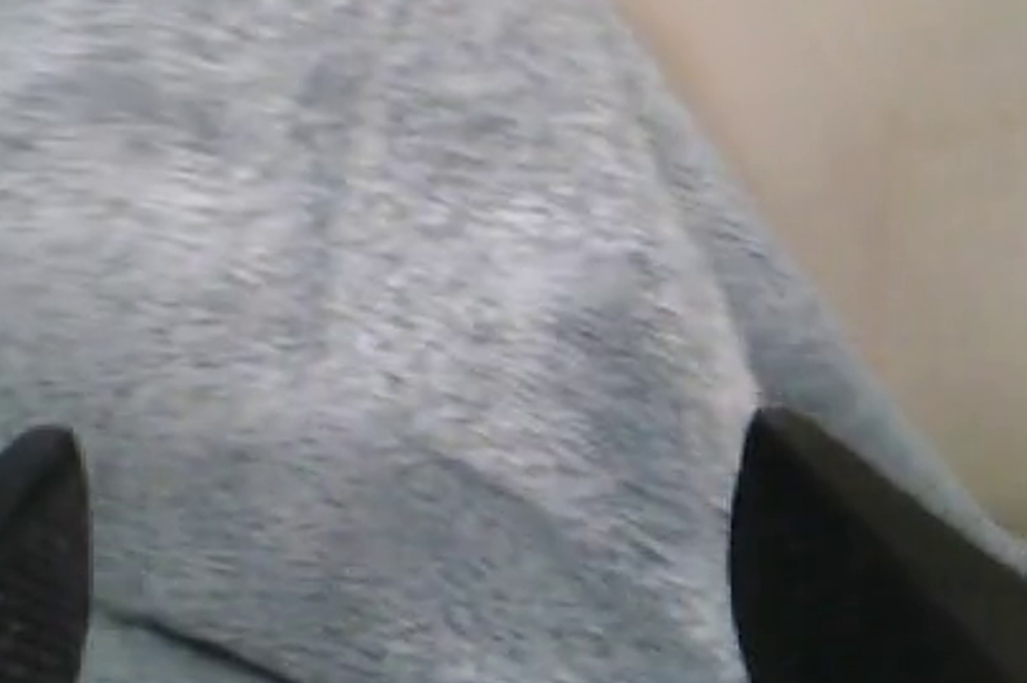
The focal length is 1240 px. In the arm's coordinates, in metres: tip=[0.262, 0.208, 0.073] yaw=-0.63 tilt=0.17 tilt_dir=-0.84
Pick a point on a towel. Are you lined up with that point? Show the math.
Towel: at (110, 59)
Spot straight below the gripper: (320, 200)
Gap right in the picture: about -0.029 m
Gap up in the picture: about 0.023 m
Picture right, in the arm's axes = (cos(yaw), sin(yaw)) = (cos(-0.63), sin(-0.63)) = (0.808, -0.589)
Picture up, in the arm's axes = (-sin(yaw), cos(yaw)) = (0.589, 0.808)
Move = gap right * picture right + gap up * picture up = -0.029 * (0.808, -0.589) + 0.023 * (0.589, 0.808) = (-0.010, 0.036) m
New position = tip + move = (0.262, 0.208) + (-0.010, 0.036) = (0.252, 0.244) m
Distance to move = sqrt((-0.010)^2 + 0.036^2) = 0.037 m
Lined up (within 0.02 m)? 0.037 >= 0.02, so no
